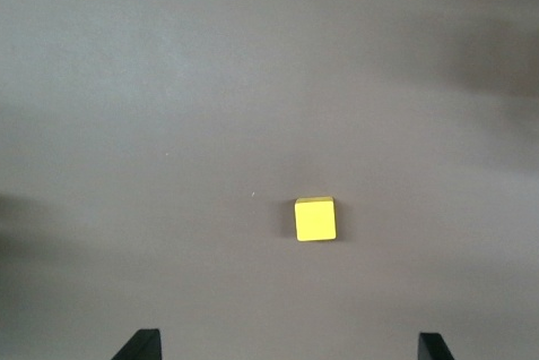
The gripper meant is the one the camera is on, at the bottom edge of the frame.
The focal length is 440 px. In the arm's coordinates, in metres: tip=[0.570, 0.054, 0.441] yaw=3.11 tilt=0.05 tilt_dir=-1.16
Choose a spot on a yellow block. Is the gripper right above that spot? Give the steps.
Yellow block: at (314, 219)
Spot straight below the gripper: (318, 209)
Error right in the image ≈ -0.005 m
Error up in the image ≈ -0.012 m
Image right, in the arm's axes = (cos(yaw), sin(yaw)) = (cos(3.11), sin(3.11)) = (-1.000, 0.032)
Image up, in the arm's axes = (-sin(yaw), cos(yaw)) = (-0.032, -1.000)
Move = error right * image right + error up * image up = -0.005 * (-1.000, 0.032) + (-0.012) * (-0.032, -1.000) = (0.005, 0.012) m
Goal = tip + move = (0.570, 0.054) + (0.005, 0.012) = (0.575, 0.066) m
Distance to move = sqrt(0.005^2 + 0.012^2) = 0.013 m
Lined up (within 0.02 m)? 0.013 < 0.02, so yes
